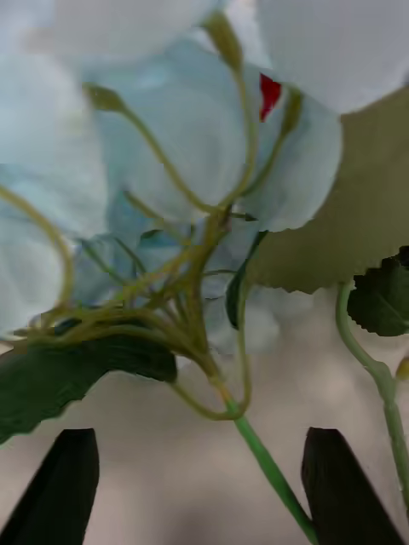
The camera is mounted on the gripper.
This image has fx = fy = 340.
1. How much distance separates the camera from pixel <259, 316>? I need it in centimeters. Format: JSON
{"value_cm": 15.8}
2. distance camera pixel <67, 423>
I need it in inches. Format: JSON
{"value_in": 5.8}
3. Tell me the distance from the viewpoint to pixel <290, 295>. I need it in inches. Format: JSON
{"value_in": 6.4}
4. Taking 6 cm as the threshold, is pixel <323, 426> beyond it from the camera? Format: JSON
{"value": true}
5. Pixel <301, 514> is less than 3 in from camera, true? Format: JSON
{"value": false}
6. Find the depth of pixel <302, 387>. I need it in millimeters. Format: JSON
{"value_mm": 150}
